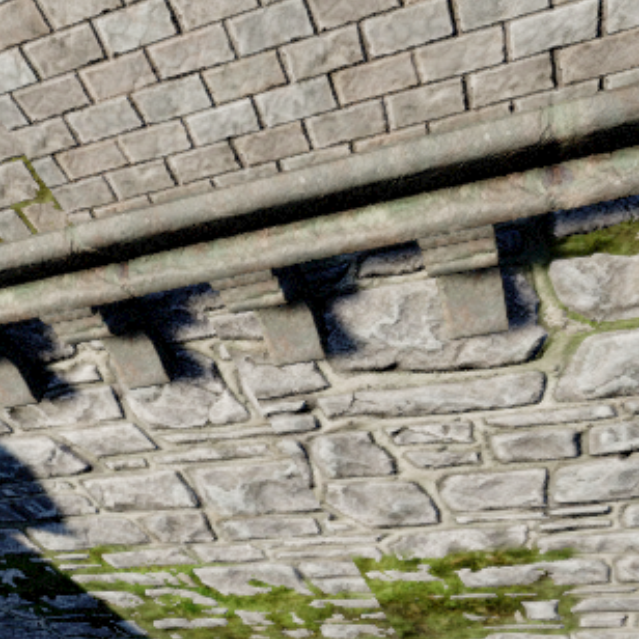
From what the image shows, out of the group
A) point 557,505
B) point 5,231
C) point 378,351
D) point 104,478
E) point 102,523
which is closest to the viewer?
point 5,231

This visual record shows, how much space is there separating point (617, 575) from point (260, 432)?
11.5ft

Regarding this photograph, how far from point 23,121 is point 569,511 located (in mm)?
4488

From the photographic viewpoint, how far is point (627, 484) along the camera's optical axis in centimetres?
470

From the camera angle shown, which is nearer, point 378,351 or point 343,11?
point 343,11

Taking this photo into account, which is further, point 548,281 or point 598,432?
point 598,432

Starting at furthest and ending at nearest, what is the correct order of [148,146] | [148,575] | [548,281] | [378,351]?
[148,575] → [378,351] → [548,281] → [148,146]

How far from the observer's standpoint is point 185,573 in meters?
6.49

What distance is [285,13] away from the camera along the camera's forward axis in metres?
2.23

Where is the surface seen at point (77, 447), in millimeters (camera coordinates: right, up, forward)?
(-1874, -1002, 5006)

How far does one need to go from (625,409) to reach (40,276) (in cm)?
347

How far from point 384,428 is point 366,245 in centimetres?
193

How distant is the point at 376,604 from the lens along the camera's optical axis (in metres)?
6.60

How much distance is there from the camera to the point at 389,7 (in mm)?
2188

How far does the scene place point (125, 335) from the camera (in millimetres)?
3883

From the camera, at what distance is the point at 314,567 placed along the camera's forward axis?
611 cm

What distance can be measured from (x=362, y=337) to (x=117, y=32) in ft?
6.97

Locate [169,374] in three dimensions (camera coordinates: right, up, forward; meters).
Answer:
(-0.92, -0.35, 4.03)

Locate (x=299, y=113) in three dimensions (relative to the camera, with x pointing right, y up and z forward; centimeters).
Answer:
(-7, 71, 245)

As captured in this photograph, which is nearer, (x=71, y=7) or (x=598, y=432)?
(x=71, y=7)

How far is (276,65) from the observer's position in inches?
92.1

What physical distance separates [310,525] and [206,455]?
1246 mm

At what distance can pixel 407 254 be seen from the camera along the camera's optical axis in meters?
3.46
